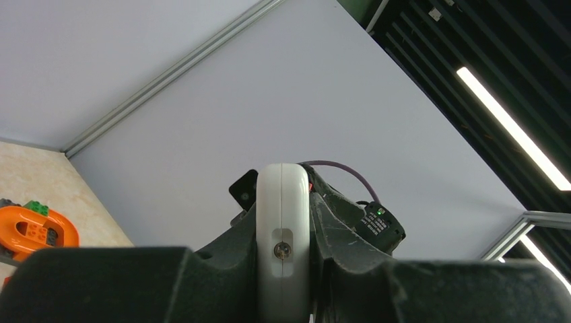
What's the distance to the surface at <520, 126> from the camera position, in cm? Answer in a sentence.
In camera coordinates, the surface at <520, 126> has a depth of 209.7 centimetres.

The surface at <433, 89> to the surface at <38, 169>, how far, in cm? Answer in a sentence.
The 3D distance between the surface at <433, 89> and the surface at <38, 169> comes to 276.0 centimetres.

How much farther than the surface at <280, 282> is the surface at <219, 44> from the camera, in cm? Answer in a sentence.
Compared with the surface at <280, 282>, the surface at <219, 44> is farther from the lens by 80.0 centimetres.

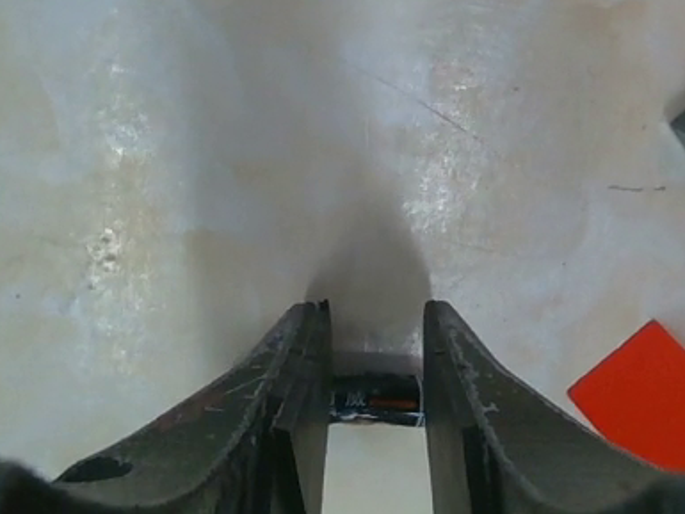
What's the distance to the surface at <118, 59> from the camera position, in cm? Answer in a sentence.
In camera coordinates, the surface at <118, 59> has a depth of 13.1 centimetres.

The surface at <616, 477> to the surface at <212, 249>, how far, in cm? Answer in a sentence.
The 3D distance between the surface at <616, 477> and the surface at <212, 249> comes to 9.4 centimetres.

